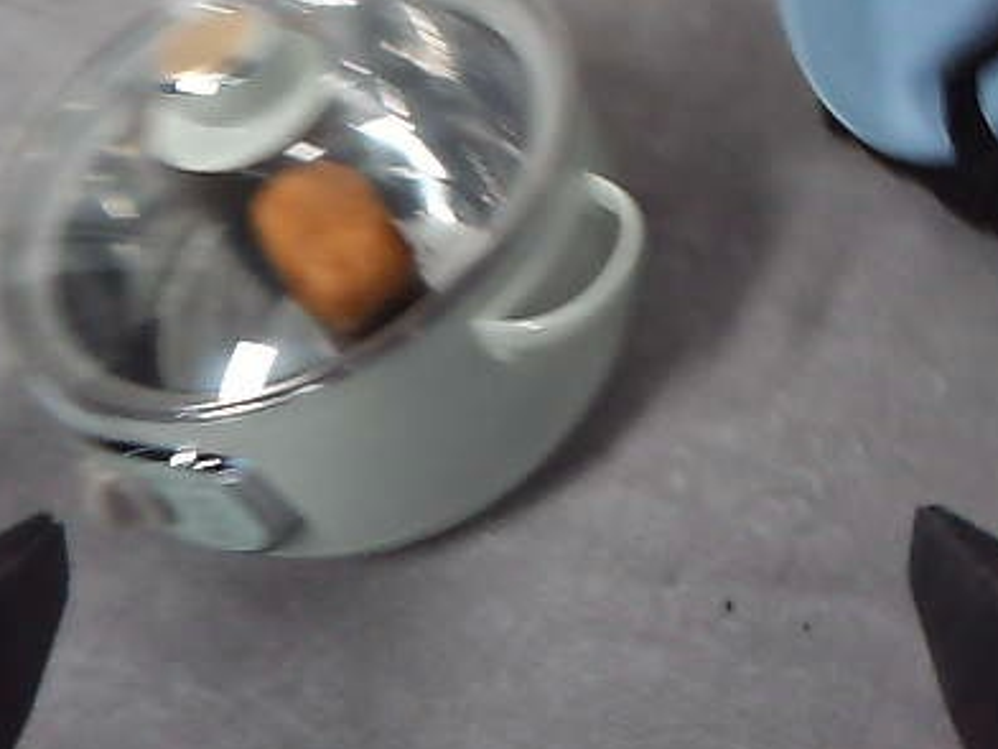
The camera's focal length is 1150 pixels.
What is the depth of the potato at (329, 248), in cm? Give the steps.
Actual size ≈ 5.3 cm
Edge pixels: (281, 279), (388, 210)
Size in pixels = √((388 - 281)² + (279 - 210)²) = 127 px
Depth = focal length · actual size / size in pixels = 1150 · 5.3 / 127 = 48.0 cm
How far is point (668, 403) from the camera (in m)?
0.48
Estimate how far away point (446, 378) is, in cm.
39.1
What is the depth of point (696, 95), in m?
0.59
